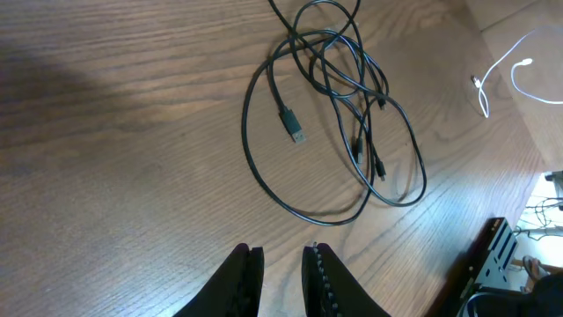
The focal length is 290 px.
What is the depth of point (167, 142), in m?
0.27
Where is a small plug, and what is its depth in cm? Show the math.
Location: (290, 121)
Edges: (284, 111), (300, 142)
Size in the image = √((300 − 284)² + (142 − 111)²) = 35 px
Actual size ≈ 4.2 cm
Depth = focal length × actual size / size in the image = 290 × 4.2 / 35 = 34.8 cm
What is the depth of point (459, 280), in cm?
44.0
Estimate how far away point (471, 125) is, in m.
0.58
